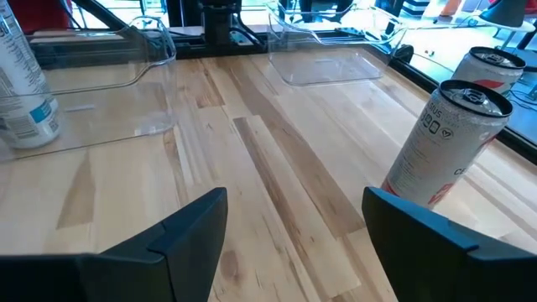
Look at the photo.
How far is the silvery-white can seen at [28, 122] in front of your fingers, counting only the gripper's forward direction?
20.2 cm.
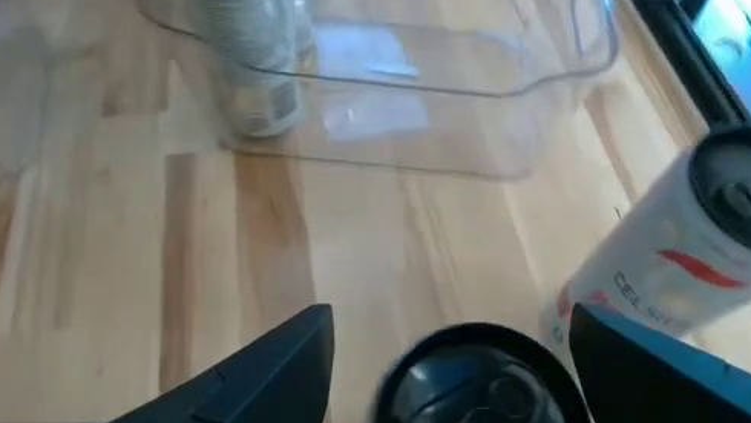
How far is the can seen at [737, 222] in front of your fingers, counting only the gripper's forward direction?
5.7 cm.
